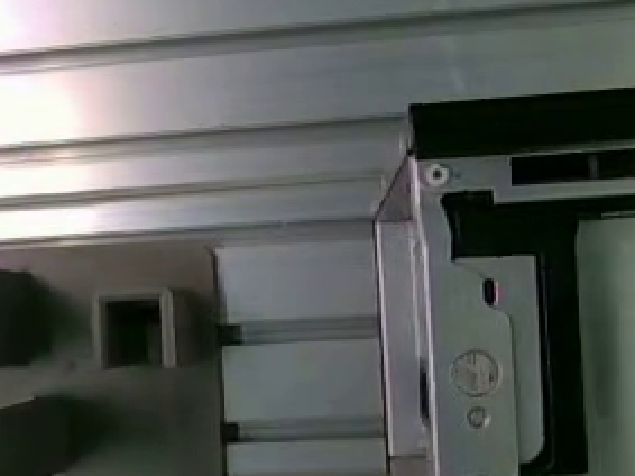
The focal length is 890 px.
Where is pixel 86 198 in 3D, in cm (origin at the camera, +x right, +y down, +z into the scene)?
(-9.6, -1.6, 36.3)

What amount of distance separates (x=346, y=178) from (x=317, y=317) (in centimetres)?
5.7

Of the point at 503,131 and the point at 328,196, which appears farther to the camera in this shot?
the point at 328,196

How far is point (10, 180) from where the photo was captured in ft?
1.19

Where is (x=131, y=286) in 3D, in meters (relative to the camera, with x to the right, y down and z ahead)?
(-0.076, 0.020, 0.355)

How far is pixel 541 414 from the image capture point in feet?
0.61

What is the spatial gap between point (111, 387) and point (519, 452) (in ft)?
0.69

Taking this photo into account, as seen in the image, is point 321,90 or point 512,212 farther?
point 321,90

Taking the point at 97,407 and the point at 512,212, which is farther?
the point at 97,407

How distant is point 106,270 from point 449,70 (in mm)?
159

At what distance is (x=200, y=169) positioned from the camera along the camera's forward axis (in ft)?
1.19

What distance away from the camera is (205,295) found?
0.35 meters

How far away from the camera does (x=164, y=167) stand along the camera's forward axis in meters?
0.36

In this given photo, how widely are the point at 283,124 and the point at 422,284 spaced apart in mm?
187

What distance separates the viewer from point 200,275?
355 millimetres

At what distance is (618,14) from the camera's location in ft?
1.20

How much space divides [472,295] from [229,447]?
0.19 metres

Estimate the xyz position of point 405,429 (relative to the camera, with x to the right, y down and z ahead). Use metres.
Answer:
(0.033, 0.073, 0.341)

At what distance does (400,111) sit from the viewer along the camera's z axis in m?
0.36

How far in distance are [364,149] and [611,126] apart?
0.18 metres

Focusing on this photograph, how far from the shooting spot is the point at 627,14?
36.4 centimetres
